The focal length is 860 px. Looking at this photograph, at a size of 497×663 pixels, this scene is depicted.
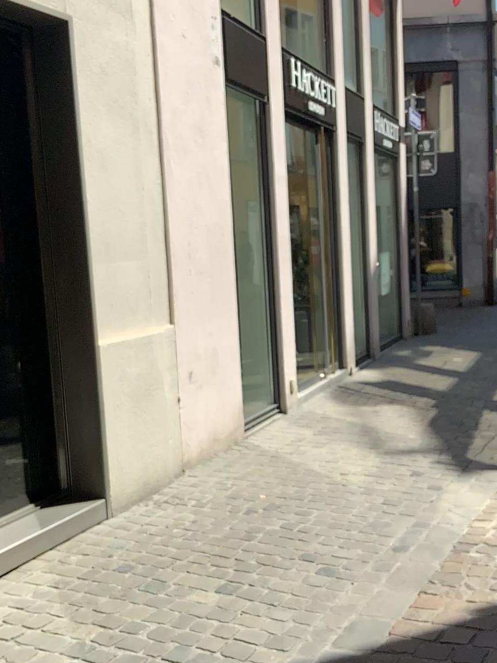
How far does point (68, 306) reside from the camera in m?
4.08

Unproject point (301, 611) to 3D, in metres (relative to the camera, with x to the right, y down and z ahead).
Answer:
(0.19, 1.00, 3.08)

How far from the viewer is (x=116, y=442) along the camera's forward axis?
4.38 metres

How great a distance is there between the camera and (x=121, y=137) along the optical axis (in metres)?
4.49

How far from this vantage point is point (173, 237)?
4.83 m

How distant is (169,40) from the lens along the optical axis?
4.87 m

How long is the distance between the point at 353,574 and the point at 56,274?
1916mm

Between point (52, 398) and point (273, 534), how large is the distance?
1.24 metres

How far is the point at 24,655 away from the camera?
2.87 meters

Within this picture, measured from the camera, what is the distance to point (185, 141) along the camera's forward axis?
5.03 metres

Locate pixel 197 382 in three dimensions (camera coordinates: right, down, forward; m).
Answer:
(-0.29, 0.29, 4.95)

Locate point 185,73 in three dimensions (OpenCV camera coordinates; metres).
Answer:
(-0.36, -1.49, 5.03)

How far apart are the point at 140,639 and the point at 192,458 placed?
201cm

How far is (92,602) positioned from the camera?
10.6ft

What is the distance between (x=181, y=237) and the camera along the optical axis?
489 centimetres
